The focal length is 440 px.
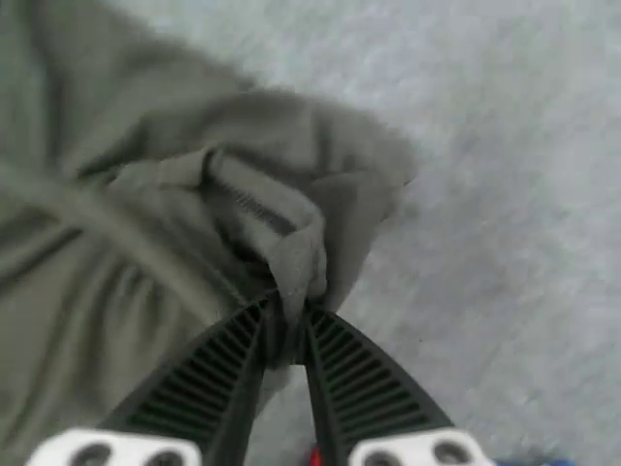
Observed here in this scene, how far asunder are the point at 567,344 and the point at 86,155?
0.289 metres

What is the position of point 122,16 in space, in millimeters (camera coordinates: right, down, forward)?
(-88, -97, 196)

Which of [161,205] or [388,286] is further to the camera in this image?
[388,286]

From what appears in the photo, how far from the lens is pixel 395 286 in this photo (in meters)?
0.244

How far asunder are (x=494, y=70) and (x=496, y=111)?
0.073ft

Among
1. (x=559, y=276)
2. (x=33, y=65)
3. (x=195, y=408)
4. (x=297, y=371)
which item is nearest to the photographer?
(x=195, y=408)

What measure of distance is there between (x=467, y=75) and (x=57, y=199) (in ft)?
0.701

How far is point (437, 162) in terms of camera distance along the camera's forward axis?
24.3 cm

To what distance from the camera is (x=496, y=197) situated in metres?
0.253

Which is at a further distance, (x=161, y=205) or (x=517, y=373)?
(x=517, y=373)

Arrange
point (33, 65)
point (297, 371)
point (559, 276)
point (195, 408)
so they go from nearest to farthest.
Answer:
point (195, 408) → point (33, 65) → point (297, 371) → point (559, 276)

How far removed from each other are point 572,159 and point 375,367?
226mm

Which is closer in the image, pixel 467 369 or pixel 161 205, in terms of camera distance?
pixel 161 205

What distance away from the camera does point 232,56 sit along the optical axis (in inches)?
8.34

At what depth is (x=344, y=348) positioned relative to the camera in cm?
10.7

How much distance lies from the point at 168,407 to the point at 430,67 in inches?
8.47

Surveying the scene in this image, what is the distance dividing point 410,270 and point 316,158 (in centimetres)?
8.6

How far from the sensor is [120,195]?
7.65 inches

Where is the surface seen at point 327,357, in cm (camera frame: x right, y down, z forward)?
(0.2, 3.0, 10.7)

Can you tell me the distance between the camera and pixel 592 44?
26.0 centimetres

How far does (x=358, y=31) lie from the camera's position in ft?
0.740

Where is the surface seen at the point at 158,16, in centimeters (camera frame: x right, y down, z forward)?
(-7.4, -10.0, 20.2)

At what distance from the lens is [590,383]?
284 millimetres
